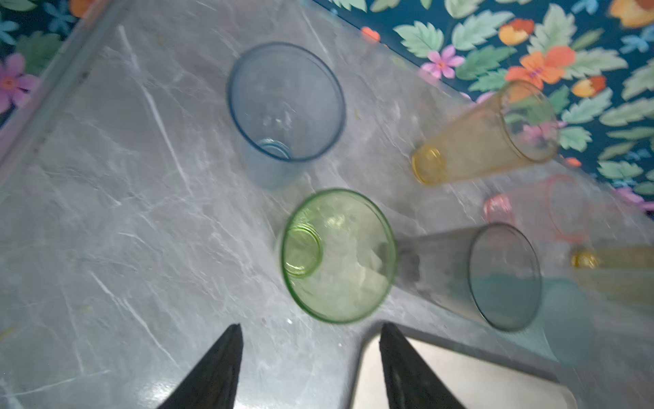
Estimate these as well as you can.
table position in the image: (123,212)
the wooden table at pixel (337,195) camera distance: Wooden table not visible.
